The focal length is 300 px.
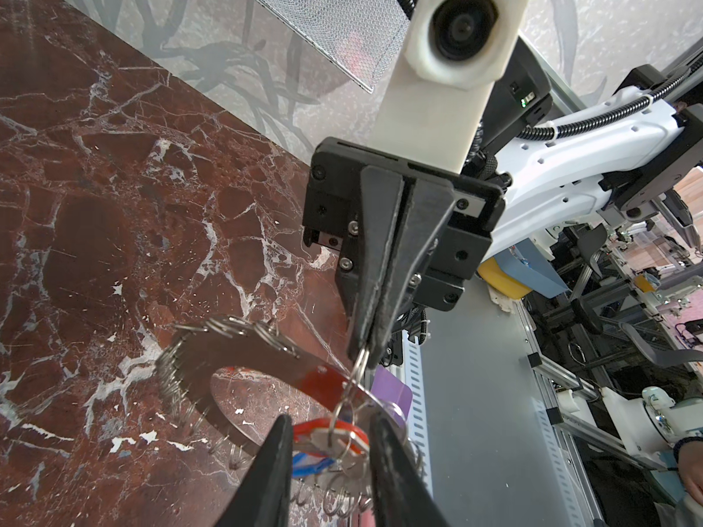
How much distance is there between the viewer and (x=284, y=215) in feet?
1.667

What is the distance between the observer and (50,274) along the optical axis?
26.7 cm

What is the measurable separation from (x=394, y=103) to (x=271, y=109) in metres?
0.568

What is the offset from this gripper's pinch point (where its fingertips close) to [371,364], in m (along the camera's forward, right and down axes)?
(0.009, 0.014, -0.018)

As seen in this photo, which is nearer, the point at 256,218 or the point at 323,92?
the point at 256,218

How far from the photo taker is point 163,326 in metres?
0.305

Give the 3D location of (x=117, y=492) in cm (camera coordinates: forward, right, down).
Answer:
(22.5, -18.7, 17.2)

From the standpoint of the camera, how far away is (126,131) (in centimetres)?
39.9

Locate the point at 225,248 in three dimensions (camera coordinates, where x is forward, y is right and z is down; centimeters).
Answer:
(40.2, -17.7, -2.0)

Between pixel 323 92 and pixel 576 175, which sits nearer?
pixel 576 175

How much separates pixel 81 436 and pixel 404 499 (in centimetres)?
29.7

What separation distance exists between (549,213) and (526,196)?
0.337ft

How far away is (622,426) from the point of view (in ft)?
2.655

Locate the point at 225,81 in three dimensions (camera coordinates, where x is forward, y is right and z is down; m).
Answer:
(0.591, -0.261, -0.349)

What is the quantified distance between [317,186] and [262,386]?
0.264 metres

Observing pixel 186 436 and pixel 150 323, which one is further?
pixel 150 323

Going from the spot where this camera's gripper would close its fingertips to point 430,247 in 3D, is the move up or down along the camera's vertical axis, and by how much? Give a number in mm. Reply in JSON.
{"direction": "up", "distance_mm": 57}

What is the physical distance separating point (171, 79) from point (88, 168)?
10.47 inches

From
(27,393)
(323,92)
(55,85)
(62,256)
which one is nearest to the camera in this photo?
(27,393)

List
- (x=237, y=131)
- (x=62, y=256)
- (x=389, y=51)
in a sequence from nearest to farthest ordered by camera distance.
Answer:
(x=62, y=256), (x=389, y=51), (x=237, y=131)

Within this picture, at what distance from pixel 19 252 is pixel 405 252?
1.203 feet

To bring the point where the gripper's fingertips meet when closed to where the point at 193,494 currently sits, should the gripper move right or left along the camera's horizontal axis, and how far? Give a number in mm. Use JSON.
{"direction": "left", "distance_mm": 133}

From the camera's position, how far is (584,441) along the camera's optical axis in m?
0.743

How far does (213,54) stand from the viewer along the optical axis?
558 mm

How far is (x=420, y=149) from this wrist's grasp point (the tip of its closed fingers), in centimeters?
12.6

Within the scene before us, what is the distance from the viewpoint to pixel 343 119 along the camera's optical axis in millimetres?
635

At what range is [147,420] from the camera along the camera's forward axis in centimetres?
25.8
